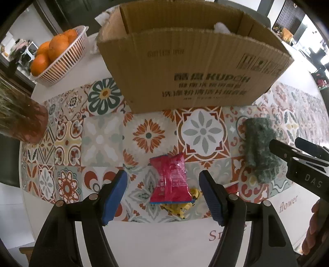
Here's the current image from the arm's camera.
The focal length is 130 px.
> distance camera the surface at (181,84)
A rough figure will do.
~14cm
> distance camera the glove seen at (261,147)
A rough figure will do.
~17cm
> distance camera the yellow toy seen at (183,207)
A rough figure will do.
~16cm
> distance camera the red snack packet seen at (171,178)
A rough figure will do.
~16cm
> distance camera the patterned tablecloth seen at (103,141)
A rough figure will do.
~21cm
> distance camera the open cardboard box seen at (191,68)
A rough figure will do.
~11cm
